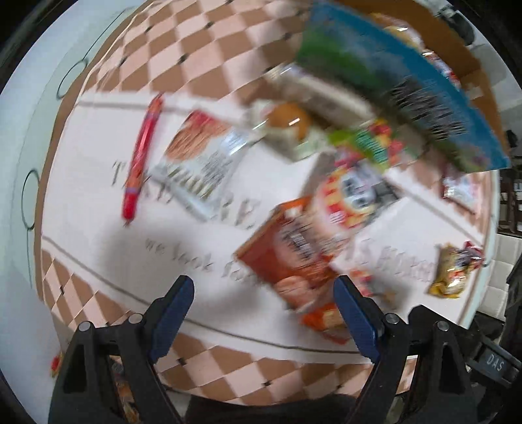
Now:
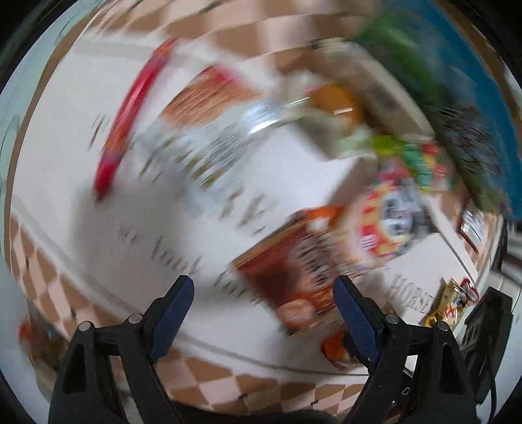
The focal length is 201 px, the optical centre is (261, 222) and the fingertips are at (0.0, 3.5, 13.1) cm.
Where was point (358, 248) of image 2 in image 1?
[329, 224]
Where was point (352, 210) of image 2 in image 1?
[317, 194]
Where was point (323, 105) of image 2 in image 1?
[277, 123]
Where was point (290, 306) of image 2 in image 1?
[285, 282]
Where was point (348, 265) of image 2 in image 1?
[326, 240]
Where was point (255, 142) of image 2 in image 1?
[234, 161]
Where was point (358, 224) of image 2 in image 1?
[324, 205]
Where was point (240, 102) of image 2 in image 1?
[217, 136]
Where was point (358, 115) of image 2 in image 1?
[309, 122]
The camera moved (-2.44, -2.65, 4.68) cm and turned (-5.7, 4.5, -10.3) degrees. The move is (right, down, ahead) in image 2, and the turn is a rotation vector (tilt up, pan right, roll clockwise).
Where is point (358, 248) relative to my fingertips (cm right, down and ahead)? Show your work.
In image 1: (329, 224)
Lens distortion: too large to triangulate
Depth ≈ 15.0 cm
Right of the camera ≈ 7.9 cm
Down from the camera ≈ 2.1 cm
From the fingertips = (right, down, depth) - fingertips = (7.9, 2.1, 15.0) - (0.0, 3.5, 13.1) = (7.9, -1.4, 1.9) cm
If I closed now, would that point be between the fingertips? no
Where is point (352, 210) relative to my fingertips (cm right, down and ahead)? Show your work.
In image 1: (317, 194)
Lens distortion: too large to triangulate
Depth ≈ 14.6 cm
Right of the camera ≈ 7.2 cm
Down from the camera ≈ -1.0 cm
From the fingertips = (right, down, depth) - fingertips = (7.2, -1.0, 14.6) - (0.0, 3.5, 13.1) = (7.2, -4.5, 1.5) cm
If I closed now, would that point be between the fingertips? no
